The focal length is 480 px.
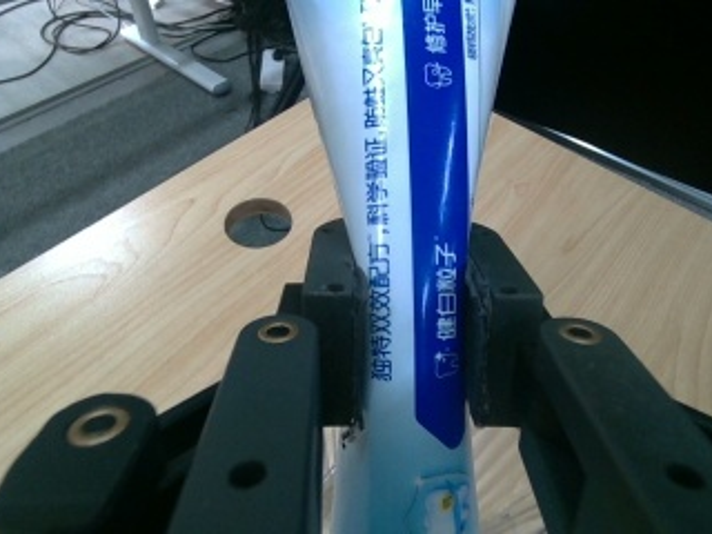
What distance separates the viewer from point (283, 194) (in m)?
0.37

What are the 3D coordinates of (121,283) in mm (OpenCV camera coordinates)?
(-153, 11, 319)

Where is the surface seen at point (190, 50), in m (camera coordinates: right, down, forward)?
(-0.531, -0.697, 1.561)

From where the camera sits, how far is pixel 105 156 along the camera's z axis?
1251mm

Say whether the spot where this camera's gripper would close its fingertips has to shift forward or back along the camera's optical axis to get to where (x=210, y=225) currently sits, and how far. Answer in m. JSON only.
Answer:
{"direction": "forward", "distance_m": 0.245}

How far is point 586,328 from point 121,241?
333 mm

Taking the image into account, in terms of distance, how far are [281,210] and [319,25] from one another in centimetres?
29.1

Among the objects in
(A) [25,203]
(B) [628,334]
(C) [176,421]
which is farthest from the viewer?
(A) [25,203]

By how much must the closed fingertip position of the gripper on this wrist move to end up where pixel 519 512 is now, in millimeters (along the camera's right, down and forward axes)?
(76, 131, 137)

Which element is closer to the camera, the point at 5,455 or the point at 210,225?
the point at 5,455

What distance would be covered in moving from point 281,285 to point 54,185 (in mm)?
1114

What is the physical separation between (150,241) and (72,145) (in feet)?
3.74

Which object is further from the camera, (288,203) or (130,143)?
(130,143)

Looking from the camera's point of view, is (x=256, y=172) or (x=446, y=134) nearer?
(x=446, y=134)

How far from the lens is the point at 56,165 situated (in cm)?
122.4

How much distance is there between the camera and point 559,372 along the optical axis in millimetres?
66

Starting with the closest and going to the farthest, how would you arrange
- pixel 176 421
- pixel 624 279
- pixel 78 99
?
1. pixel 176 421
2. pixel 624 279
3. pixel 78 99

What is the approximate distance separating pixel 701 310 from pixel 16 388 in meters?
0.44

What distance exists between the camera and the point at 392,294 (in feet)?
0.28

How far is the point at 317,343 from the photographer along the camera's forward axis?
0.239ft

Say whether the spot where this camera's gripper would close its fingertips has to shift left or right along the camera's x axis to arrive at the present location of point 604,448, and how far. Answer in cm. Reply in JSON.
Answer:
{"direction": "right", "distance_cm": 2.0}

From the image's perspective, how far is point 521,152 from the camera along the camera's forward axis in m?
0.42

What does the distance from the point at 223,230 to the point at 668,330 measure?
31.5 centimetres

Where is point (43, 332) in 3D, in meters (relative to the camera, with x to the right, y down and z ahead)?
(-0.188, 0.040, 0.295)

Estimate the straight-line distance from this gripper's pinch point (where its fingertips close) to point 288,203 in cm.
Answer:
27.2

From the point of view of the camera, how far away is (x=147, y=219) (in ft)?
1.16

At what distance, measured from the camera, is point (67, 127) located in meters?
1.31
